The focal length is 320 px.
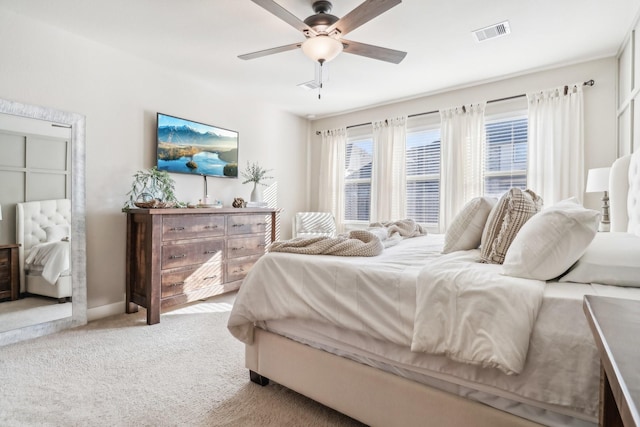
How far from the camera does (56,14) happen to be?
2.56m

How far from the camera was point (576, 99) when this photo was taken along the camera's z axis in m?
3.38

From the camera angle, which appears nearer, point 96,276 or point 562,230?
point 562,230

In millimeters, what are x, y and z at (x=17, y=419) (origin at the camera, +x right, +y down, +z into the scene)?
(-1482, 1009, 1580)

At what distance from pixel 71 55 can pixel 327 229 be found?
3439mm

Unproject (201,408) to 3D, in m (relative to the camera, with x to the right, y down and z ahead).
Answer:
(-0.62, 1.01, 1.68)

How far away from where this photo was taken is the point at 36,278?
2682 mm

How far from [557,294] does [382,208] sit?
12.1ft

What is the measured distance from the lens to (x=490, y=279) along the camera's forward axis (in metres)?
1.20

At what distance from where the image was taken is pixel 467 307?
1161 mm

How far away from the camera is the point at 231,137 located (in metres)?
4.20

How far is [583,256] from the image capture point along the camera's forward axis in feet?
4.23

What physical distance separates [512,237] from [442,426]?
0.88 m

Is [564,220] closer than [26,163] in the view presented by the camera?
Yes

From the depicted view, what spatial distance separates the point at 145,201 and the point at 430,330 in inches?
115

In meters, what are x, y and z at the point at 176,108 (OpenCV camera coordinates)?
(-1.64, -1.20, 3.68)

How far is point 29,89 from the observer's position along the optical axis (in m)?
2.64

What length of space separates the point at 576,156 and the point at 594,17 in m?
1.34

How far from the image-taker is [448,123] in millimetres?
4191

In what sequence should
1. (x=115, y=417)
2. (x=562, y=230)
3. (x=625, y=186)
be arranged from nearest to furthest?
(x=562, y=230) → (x=115, y=417) → (x=625, y=186)

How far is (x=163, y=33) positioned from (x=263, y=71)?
109 cm

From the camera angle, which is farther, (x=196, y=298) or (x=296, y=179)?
(x=296, y=179)

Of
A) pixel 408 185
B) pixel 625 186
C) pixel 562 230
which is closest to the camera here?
pixel 562 230
